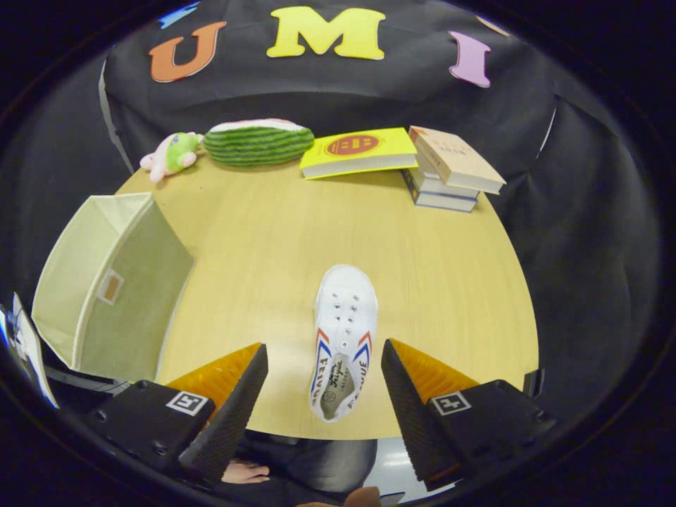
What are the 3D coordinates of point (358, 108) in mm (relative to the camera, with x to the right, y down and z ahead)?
(75, -517, 561)

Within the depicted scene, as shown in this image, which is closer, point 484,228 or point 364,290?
point 364,290

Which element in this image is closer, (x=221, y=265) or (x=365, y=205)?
(x=221, y=265)

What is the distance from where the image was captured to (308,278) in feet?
1.176

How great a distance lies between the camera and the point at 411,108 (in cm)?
53.5

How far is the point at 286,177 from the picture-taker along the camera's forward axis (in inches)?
20.15

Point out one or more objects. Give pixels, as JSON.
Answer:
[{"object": "shoe", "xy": [343, 339]}]

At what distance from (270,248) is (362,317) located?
0.700 feet

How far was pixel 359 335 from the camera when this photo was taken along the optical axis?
0.836ft

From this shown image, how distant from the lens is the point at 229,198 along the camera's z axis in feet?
1.522

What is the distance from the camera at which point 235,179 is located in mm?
507

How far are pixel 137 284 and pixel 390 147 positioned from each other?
540 millimetres

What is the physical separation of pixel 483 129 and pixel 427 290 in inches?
27.00

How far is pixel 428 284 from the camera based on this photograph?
36.2 cm

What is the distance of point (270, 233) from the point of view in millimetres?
408

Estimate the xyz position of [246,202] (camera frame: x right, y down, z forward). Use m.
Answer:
(-0.199, -0.129, 0.457)

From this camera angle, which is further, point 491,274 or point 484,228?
point 484,228

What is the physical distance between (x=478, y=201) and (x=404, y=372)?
0.590 m
